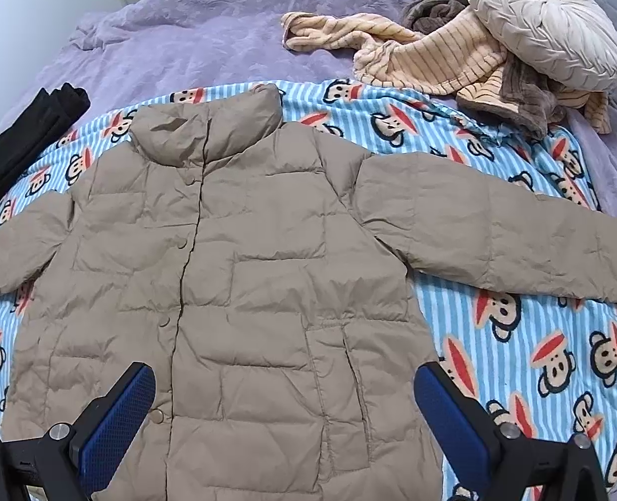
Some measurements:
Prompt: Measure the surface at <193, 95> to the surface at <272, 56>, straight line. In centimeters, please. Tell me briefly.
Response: 20.7 centimeters

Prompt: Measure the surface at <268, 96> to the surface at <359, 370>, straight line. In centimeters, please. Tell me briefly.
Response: 38.2 centimeters

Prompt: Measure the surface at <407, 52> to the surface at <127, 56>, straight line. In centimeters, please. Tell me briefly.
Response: 72.9 centimeters

